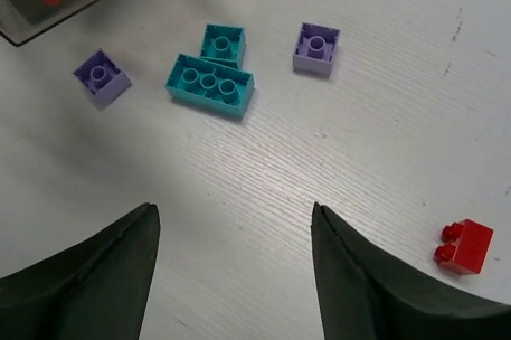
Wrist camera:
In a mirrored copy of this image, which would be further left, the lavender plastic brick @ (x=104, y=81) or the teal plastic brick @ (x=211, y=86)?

The teal plastic brick.

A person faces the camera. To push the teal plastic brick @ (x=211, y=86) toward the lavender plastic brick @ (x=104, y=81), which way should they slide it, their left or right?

Right.

